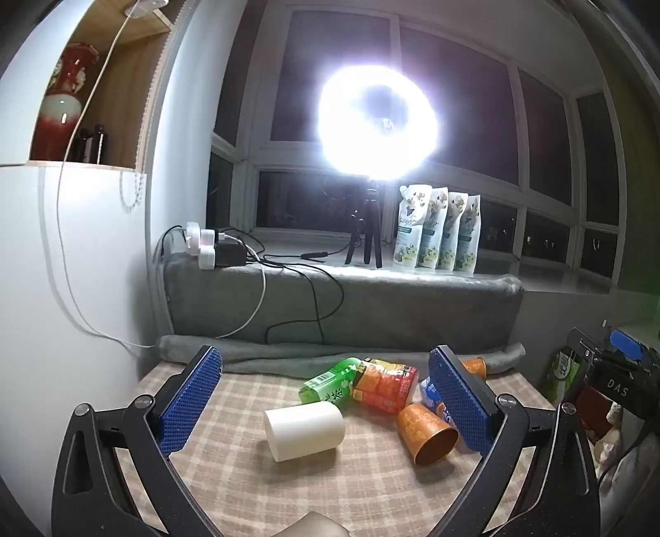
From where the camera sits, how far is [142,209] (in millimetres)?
417

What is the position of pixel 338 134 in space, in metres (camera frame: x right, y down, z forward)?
(0.027, -0.294, 0.475)

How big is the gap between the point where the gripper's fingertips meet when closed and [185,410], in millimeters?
78

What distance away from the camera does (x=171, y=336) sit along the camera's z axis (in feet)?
1.439

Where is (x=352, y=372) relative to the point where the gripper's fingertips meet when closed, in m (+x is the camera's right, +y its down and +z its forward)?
(0.044, 0.123, 0.262)

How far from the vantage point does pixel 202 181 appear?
0.669 m

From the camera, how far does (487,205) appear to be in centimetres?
120.8

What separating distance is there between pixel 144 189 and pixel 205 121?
13.19 inches

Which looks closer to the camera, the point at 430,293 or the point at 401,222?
the point at 430,293

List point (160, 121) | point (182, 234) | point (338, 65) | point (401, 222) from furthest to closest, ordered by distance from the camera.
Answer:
point (338, 65), point (401, 222), point (182, 234), point (160, 121)

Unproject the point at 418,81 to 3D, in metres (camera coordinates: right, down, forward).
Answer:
(0.514, -1.063, 1.027)

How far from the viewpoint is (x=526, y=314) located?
50.0 centimetres

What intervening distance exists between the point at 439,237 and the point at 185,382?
2.177ft

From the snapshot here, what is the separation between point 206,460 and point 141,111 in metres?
0.627

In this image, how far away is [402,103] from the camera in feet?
1.577

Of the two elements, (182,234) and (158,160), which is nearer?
(158,160)

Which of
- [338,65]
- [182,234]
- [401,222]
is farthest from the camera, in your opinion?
[338,65]

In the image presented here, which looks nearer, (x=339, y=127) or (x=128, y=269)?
(x=128, y=269)

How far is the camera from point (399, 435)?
32.2cm

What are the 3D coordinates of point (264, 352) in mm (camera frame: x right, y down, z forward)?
(-117, 147, 463)

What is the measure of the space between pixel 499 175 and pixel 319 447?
158.2cm

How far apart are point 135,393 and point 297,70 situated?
4.777 feet

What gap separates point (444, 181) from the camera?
1149mm

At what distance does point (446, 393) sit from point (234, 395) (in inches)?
15.47

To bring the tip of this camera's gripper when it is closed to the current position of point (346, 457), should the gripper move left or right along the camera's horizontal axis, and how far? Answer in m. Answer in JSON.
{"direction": "right", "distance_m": 0.029}

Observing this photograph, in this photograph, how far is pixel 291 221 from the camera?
123.4 cm

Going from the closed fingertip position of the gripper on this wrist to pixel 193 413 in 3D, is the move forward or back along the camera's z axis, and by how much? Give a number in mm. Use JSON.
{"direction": "back", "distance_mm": 53}
